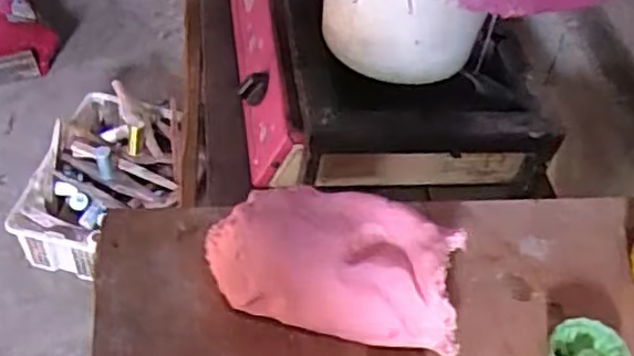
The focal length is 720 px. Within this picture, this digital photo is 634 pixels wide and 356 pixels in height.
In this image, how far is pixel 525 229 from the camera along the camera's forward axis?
678 mm

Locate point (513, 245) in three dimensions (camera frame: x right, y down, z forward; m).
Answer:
(0.174, 0.061, 0.650)

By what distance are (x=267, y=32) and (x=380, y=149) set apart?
293mm

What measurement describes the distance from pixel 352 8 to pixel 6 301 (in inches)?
46.73

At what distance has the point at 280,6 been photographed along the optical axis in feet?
3.273

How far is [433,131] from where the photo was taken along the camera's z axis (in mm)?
847

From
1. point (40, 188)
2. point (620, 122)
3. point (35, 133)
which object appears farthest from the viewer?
point (35, 133)

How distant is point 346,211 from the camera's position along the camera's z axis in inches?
21.91

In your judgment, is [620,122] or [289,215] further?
[620,122]

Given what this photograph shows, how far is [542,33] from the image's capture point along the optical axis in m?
1.235

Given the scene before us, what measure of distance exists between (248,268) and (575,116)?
777 millimetres

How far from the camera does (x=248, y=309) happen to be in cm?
54.2

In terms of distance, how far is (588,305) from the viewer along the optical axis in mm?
634

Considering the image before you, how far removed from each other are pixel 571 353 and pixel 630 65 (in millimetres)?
613

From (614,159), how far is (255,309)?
74.0cm

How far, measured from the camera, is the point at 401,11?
823 mm

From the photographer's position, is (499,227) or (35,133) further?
(35,133)

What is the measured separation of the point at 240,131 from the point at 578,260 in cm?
52.2

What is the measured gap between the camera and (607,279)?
2.129 feet

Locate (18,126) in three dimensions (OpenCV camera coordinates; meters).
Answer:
(-0.825, -0.142, 1.970)

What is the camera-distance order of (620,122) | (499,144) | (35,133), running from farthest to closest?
(35,133), (620,122), (499,144)

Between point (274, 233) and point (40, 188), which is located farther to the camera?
point (40, 188)

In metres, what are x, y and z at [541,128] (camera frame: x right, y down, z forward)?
(0.264, -0.057, 0.873)
